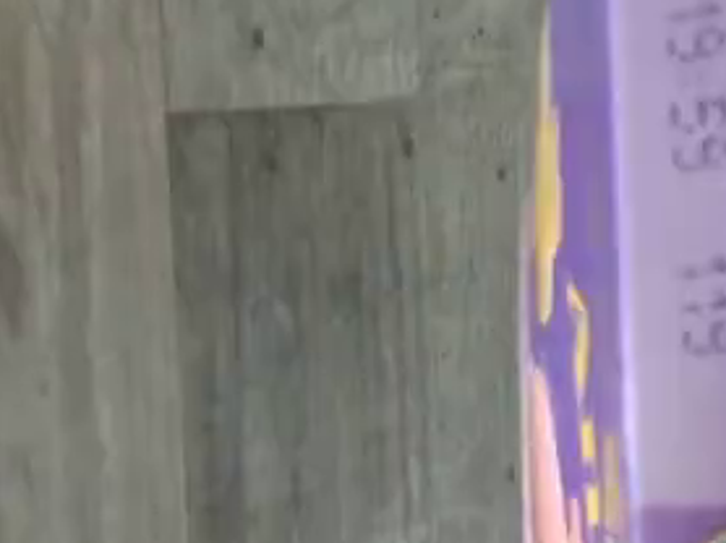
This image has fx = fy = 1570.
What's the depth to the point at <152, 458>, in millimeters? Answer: Roughly 531 millimeters.
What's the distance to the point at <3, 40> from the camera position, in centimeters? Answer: Around 53.6 centimeters.
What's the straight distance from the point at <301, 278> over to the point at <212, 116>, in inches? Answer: I get 2.4 inches.
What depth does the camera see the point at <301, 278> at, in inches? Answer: I'd say 20.8 inches.
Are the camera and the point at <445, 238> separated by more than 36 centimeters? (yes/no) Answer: yes
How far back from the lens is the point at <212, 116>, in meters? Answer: About 0.532 meters from the camera.
